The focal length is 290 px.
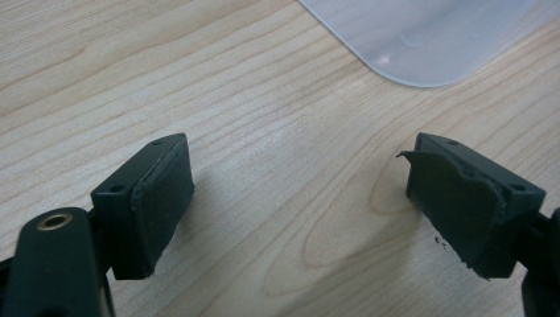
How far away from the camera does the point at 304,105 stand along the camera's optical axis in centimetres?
11.9

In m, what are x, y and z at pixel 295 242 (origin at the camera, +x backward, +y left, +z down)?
(-0.096, -0.005, 0.028)

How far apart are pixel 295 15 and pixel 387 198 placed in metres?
0.098

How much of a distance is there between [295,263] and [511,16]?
6.27 inches

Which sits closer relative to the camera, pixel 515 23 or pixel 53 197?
pixel 53 197

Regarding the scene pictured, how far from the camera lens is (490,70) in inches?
5.04

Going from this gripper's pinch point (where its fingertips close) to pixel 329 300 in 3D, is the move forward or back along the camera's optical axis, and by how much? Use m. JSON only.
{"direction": "back", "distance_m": 0.022}

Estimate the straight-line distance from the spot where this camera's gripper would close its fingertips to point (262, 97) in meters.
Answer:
0.034

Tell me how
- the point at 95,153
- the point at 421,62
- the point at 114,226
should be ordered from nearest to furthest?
1. the point at 114,226
2. the point at 95,153
3. the point at 421,62

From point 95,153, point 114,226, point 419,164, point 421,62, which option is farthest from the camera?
point 421,62

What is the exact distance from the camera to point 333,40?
0.440 ft

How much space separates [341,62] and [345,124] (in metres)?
0.032

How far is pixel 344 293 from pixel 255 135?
64mm

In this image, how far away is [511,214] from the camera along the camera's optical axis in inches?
2.44

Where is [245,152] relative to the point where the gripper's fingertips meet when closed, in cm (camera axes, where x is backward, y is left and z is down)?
(0.2, 2.3, -0.4)

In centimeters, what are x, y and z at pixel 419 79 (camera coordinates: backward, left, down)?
(-12.5, -6.1, -3.5)

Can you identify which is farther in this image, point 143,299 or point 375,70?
point 375,70

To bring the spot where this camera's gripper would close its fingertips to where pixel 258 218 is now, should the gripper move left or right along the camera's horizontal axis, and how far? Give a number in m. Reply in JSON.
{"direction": "left", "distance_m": 0.017}

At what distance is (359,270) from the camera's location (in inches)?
3.66

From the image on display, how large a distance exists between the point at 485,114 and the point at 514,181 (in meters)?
0.068

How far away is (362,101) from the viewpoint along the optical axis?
0.120 metres

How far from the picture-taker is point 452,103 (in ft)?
0.395

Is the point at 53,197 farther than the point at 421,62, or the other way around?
the point at 421,62

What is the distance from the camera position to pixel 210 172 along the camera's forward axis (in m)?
0.106

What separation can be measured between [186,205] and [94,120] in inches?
2.31

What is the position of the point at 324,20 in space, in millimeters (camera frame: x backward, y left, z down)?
(-139, -21, -67)

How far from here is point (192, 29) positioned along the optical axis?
0.445 ft
